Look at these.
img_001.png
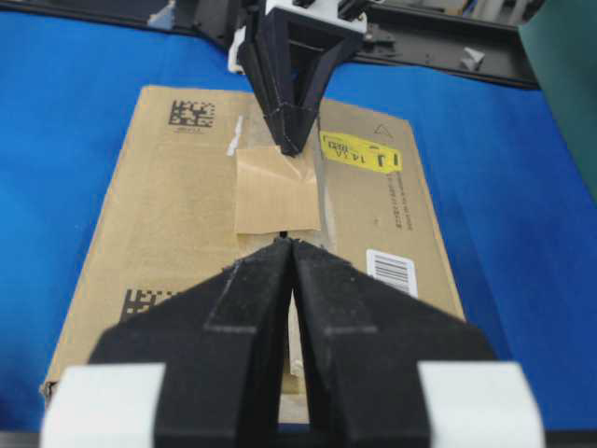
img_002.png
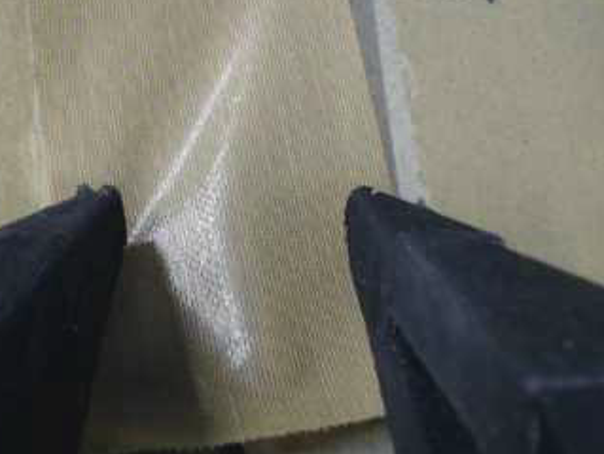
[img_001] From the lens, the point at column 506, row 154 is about 66cm away.
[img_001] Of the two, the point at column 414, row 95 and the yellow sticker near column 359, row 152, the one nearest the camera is the yellow sticker near column 359, row 152.
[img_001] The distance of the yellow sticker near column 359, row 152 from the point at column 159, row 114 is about 14cm.
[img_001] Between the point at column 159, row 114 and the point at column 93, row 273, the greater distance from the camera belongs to the point at column 159, row 114.
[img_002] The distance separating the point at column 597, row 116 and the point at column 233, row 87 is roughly 6cm.
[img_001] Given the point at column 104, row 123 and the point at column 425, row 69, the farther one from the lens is the point at column 425, row 69.
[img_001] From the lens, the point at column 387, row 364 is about 7cm away.
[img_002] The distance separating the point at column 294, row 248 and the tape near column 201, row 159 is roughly 2cm.
